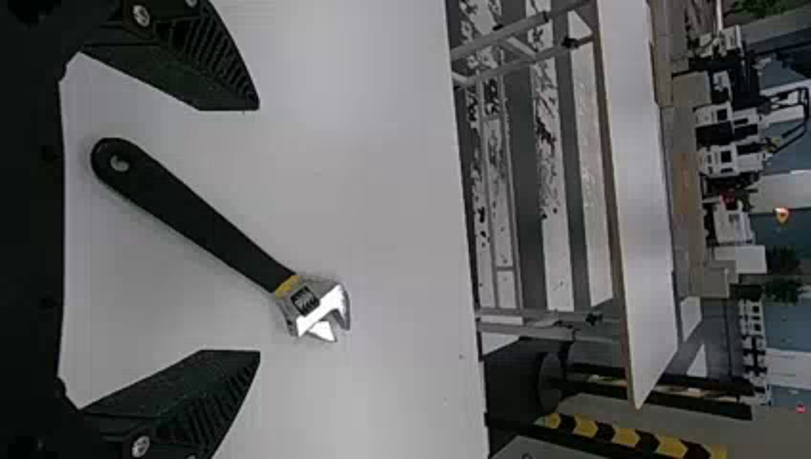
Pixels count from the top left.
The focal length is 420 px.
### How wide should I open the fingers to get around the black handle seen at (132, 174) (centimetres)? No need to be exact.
2 cm

